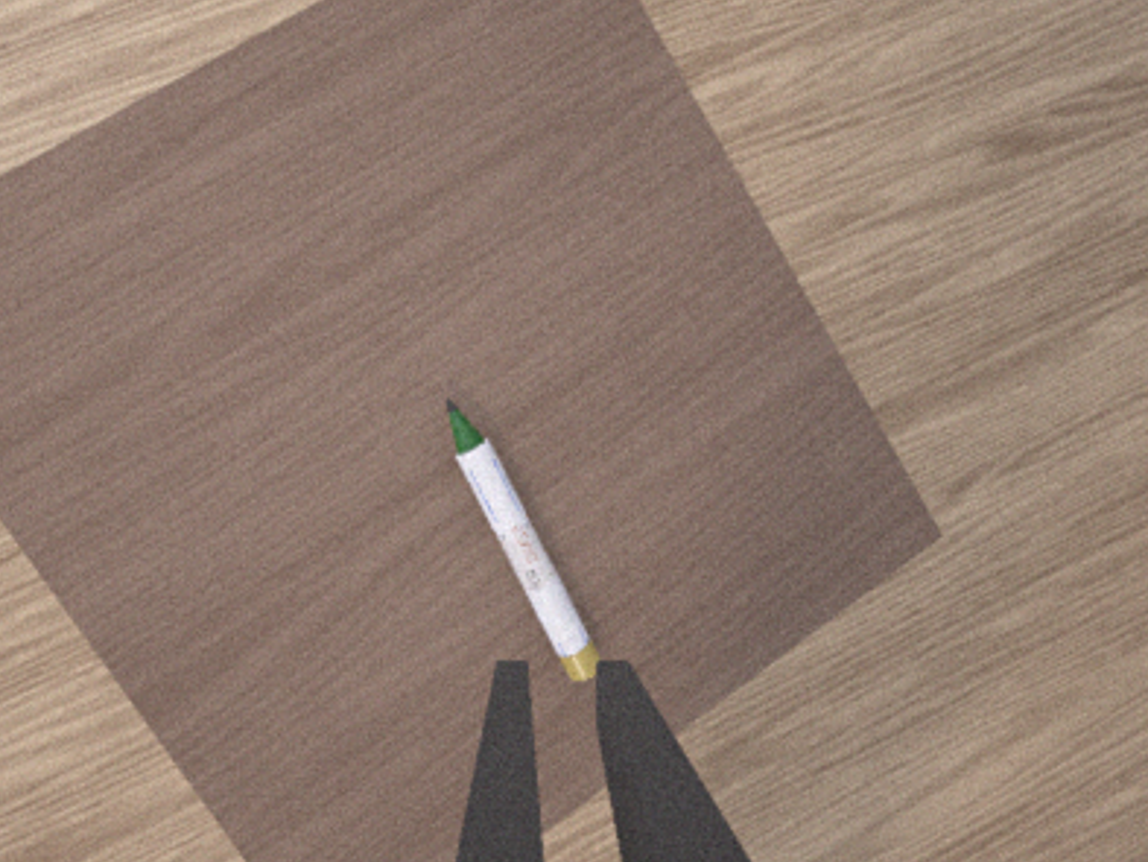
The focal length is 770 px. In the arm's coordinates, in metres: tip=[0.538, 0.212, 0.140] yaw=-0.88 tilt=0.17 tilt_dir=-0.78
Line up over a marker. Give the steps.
Marker: pixel (524, 547)
Where the gripper would land: (442, 459)
Offset right in the image: about 0.035 m
Offset up in the image: about -0.036 m
Image right, in the arm's axes = (cos(yaw), sin(yaw)) = (cos(-0.88), sin(-0.88)) = (0.637, -0.771)
Image up, in the arm's axes = (-sin(yaw), cos(yaw)) = (0.771, 0.637)
Move = offset right * image right + offset up * image up = 0.035 * (0.637, -0.771) + (-0.036) * (0.771, 0.637) = (-0.005, -0.050) m
New position = tip + move = (0.538, 0.212) + (-0.005, -0.050) = (0.533, 0.162) m
Length of the move = sqrt((-0.005)^2 + (-0.050)^2) = 0.050 m
Lined up already (within 0.02 m)? 0.050 >= 0.02, so no
